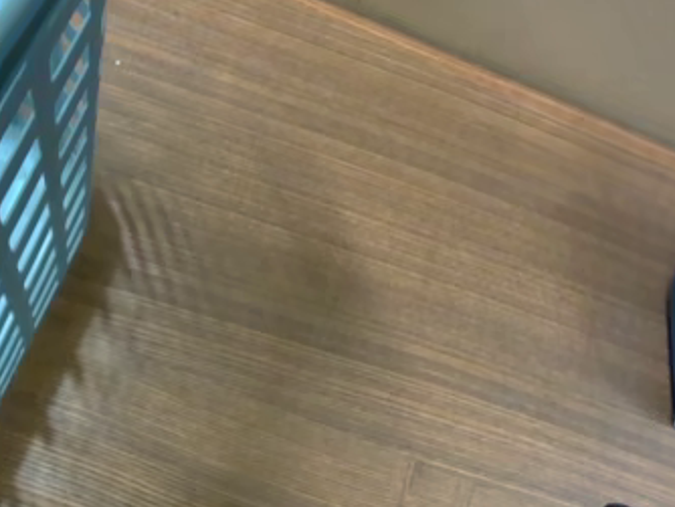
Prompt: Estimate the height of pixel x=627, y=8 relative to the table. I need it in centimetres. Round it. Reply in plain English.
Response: It's 8 centimeters up.

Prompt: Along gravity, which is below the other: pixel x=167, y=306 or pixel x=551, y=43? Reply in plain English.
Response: Pixel x=167, y=306 is lower.

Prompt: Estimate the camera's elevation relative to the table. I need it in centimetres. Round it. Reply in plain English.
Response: The camera is at 37 centimeters.

